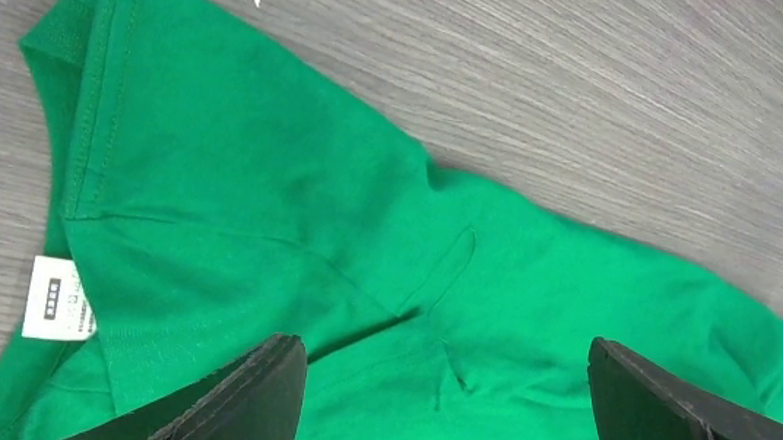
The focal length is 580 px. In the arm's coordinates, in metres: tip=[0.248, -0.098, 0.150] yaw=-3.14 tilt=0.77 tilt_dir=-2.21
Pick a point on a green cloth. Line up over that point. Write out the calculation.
Green cloth: pixel (238, 203)
Going straight down, the gripper lands at: (308, 252)
Error right in the image ≈ -0.027 m
Error up in the image ≈ 0.023 m
Image right, in the arm's axes = (cos(yaw), sin(yaw)) = (cos(-3.14), sin(-3.14)) = (-1.000, -0.002)
Image up, in the arm's axes = (-sin(yaw), cos(yaw)) = (0.002, -1.000)
Move = error right × image right + error up × image up = -0.027 × (-1.000, -0.002) + 0.023 × (0.002, -1.000) = (0.027, -0.023) m
Goal = tip + move = (0.248, -0.098) + (0.027, -0.023) = (0.275, -0.121) m
Length of the move = √(0.027² + (-0.023)²) = 0.035 m
Lined up before moving (within 0.02 m)? 0.035 ≥ 0.02, so no
